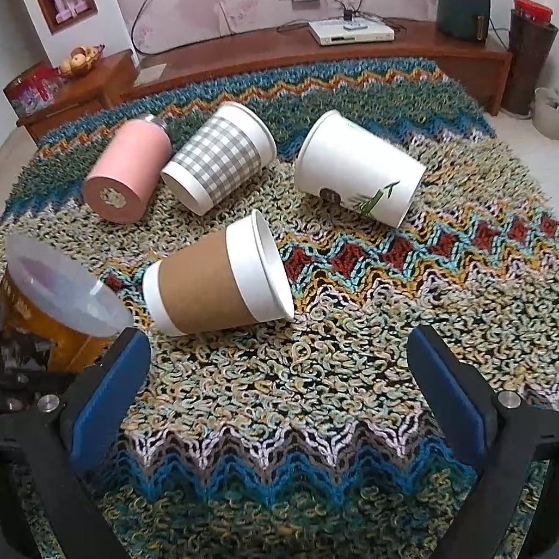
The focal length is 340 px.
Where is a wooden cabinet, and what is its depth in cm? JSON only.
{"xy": [465, 58], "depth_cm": 113.6}
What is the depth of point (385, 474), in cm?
15.6
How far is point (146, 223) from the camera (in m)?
0.30
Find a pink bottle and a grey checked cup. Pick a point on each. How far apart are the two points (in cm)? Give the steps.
Pink bottle: pixel (127, 173), depth ≈ 26.8 cm
Grey checked cup: pixel (220, 155), depth ≈ 26.2 cm
Offset in the image plane ≈ 8.5 cm
Depth offset = 26.8 - 26.2 = 0.6 cm
Distance = √(offset in the image plane² + depth offset²) = √(8.5² + 0.6²) = 8.5 cm
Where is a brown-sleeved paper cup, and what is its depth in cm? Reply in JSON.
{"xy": [215, 281], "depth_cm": 18.6}
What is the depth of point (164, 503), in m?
0.16
